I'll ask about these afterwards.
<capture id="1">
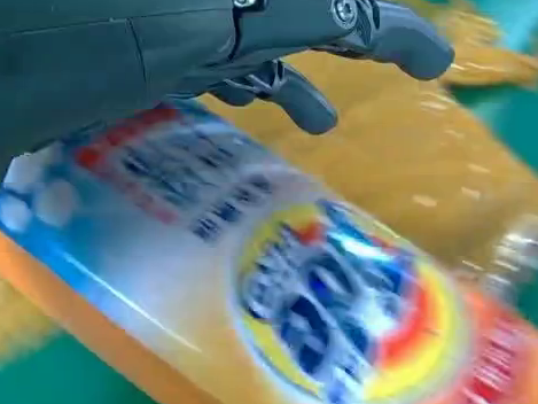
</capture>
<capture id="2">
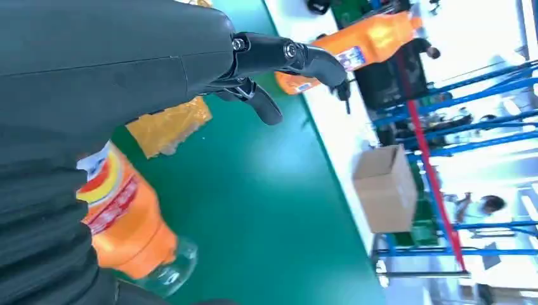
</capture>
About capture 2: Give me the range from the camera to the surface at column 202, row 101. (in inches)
That's 15.3 inches.

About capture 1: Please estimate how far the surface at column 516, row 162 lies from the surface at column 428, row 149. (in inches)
That's roughly 1.7 inches.

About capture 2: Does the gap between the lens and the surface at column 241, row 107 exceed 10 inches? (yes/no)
yes

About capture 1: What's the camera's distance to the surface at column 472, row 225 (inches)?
7.8 inches.

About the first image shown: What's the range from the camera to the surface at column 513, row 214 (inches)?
Around 8.0 inches.

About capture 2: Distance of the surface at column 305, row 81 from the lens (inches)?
The surface at column 305, row 81 sits about 22.7 inches away.

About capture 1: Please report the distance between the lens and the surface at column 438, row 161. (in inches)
Somewhere near 8.4 inches.

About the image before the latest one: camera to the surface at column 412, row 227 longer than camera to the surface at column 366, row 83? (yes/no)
no

